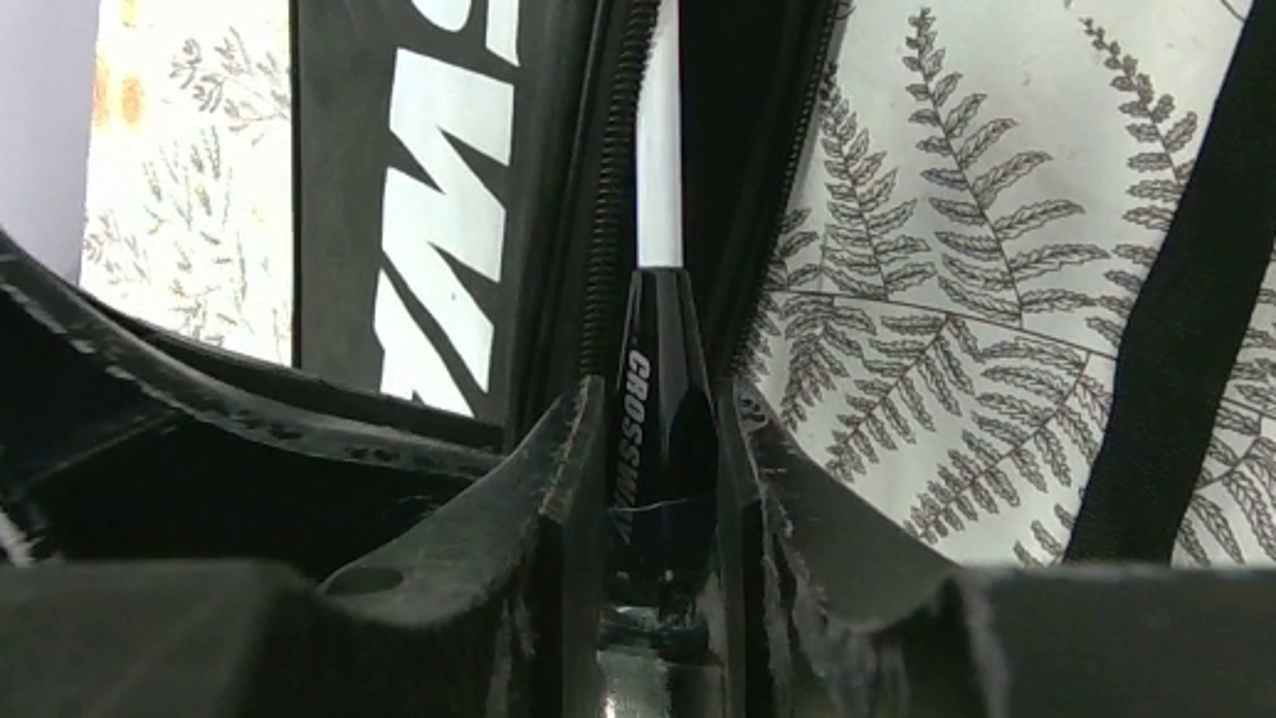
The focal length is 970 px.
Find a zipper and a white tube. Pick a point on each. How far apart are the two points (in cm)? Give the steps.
Zipper: pixel (820, 72), depth ≈ 17.7 cm
White tube: pixel (662, 85), depth ≈ 14.9 cm
Difference across the image ≈ 3.0 cm
Depth difference = 17.7 − 14.9 = 2.8 cm
Straight-line distance = √(difference across the image² + depth difference²) = √(3.0² + 2.8²) = 4.1 cm
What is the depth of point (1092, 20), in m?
0.148
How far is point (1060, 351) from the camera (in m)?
0.155
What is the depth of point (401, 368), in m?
0.250
